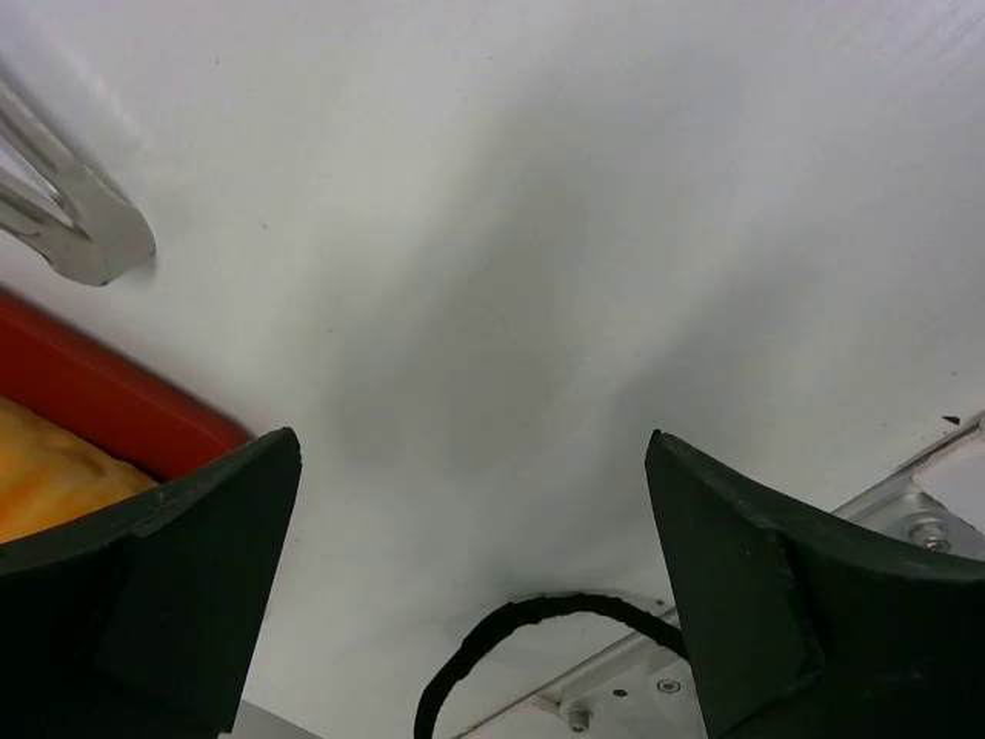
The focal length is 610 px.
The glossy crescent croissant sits 19.1 centimeters from the gripper's fingertips.
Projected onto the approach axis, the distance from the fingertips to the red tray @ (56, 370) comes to 7.0 centimeters.
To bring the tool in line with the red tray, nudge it left.
